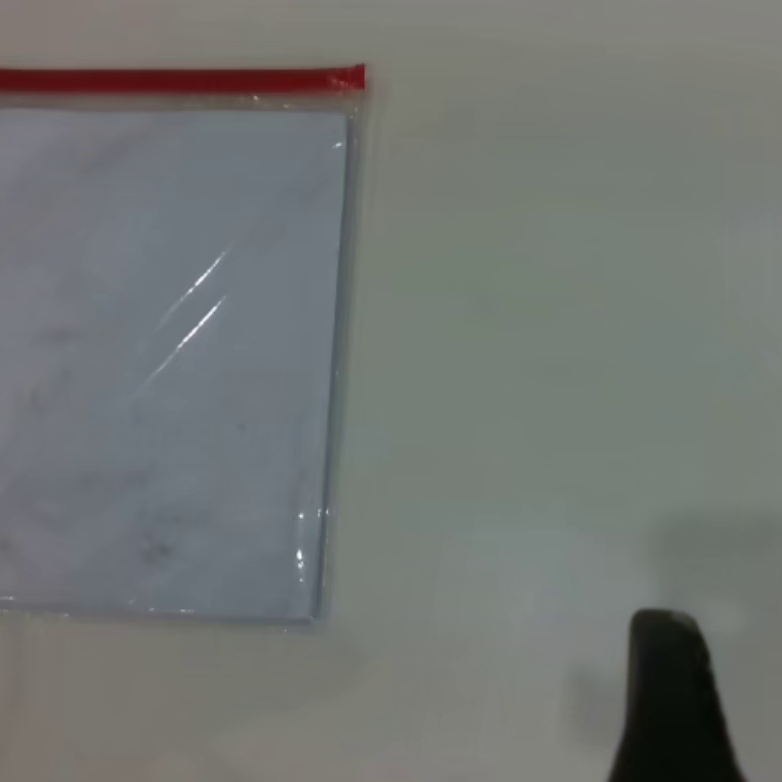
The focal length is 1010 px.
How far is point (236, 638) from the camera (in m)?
0.403
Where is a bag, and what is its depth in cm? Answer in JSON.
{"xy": [153, 332], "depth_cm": 42.6}
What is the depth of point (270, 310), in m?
0.424
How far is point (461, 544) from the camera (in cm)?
40.2
